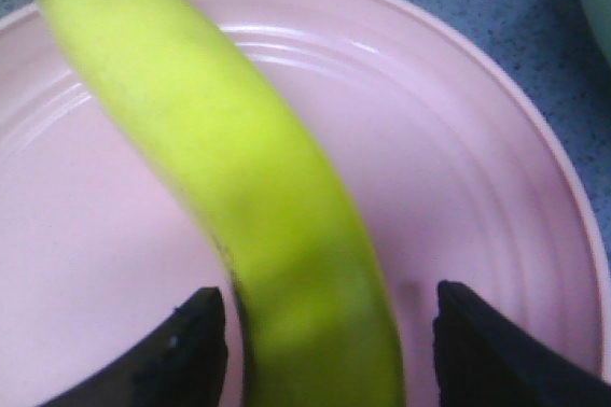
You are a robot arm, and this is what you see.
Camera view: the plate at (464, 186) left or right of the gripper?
right
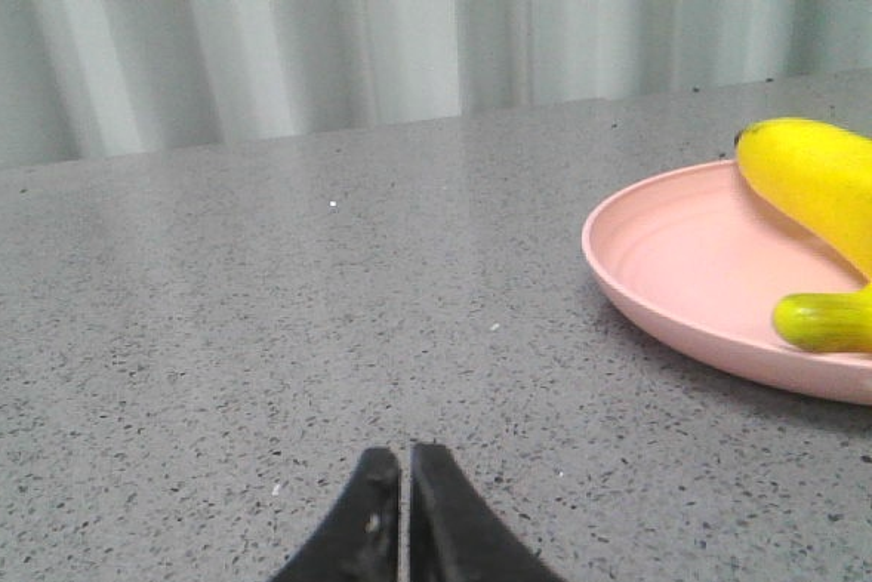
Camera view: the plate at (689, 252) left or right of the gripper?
right
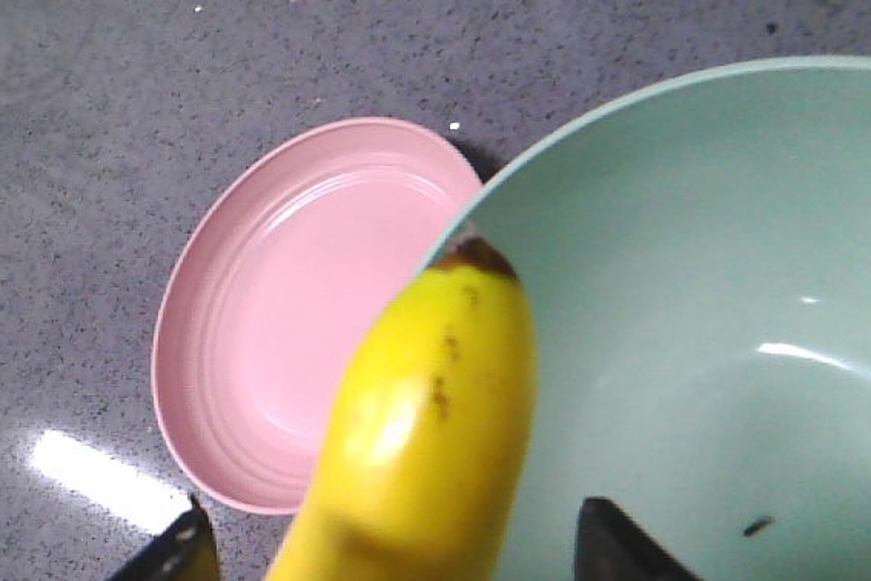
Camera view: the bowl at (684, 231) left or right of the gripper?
right
